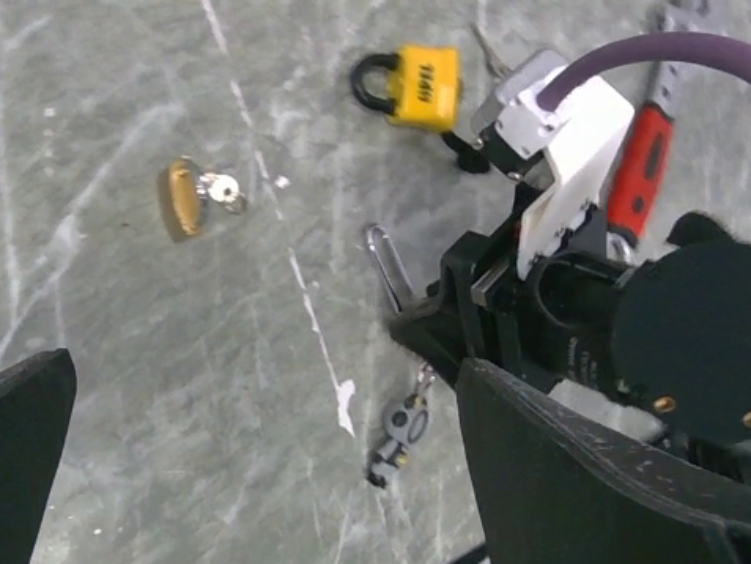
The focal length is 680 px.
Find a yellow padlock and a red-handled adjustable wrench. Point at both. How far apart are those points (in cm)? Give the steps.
Yellow padlock: pixel (419, 103), depth ≈ 39.7 cm
Red-handled adjustable wrench: pixel (638, 177), depth ≈ 48.4 cm
Gap across the image ≈ 17.6 cm
Depth gap = 48.4 - 39.7 = 8.7 cm
Distance = √(gap across the image² + depth gap²) = √(17.6² + 8.7²) = 19.6 cm
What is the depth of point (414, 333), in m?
0.37
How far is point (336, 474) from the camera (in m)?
0.39
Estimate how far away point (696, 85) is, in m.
0.54
